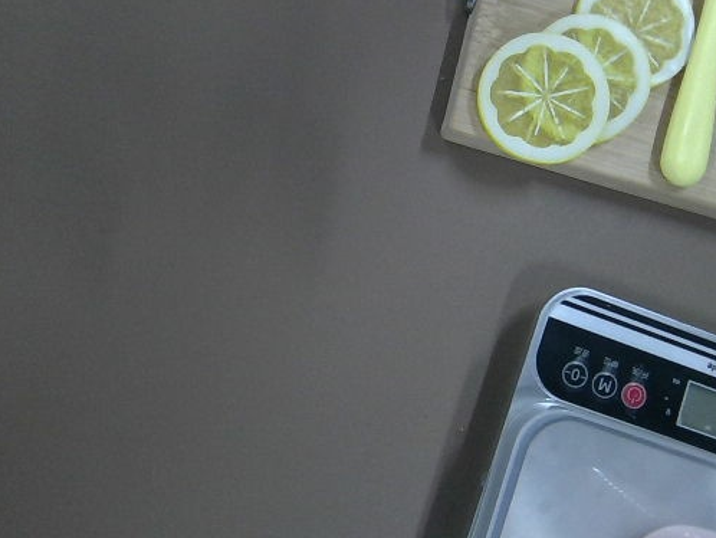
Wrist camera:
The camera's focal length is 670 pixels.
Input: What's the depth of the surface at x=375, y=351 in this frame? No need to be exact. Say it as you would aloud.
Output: thirty-one centimetres
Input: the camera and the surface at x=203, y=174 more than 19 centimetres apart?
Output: yes
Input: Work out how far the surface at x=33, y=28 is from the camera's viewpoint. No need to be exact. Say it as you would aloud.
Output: thirty centimetres
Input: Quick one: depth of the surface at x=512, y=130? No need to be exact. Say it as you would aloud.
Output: thirty centimetres
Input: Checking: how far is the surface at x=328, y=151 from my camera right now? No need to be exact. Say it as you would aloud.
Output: thirty-one centimetres
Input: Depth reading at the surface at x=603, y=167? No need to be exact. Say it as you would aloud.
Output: thirty-one centimetres
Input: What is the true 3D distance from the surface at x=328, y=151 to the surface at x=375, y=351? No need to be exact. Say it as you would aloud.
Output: nine centimetres
